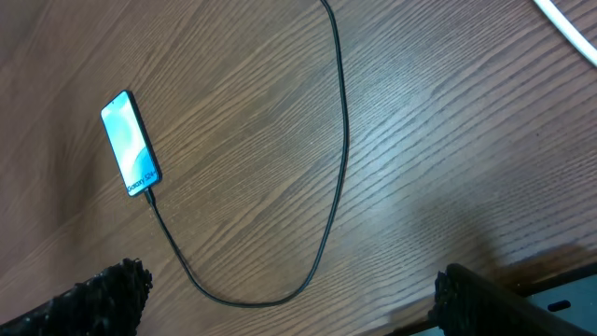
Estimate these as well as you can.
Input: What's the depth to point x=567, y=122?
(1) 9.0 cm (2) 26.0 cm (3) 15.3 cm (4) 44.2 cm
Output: (2) 26.0 cm
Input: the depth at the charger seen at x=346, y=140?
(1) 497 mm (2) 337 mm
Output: (2) 337 mm
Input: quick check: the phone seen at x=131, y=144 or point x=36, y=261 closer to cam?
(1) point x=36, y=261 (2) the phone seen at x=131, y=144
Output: (2) the phone seen at x=131, y=144
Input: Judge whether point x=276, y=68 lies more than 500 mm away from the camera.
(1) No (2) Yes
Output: (1) No
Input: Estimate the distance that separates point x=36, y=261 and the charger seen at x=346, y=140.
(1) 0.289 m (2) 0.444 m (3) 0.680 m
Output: (3) 0.680 m
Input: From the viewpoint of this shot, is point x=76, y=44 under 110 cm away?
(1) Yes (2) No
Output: (1) Yes
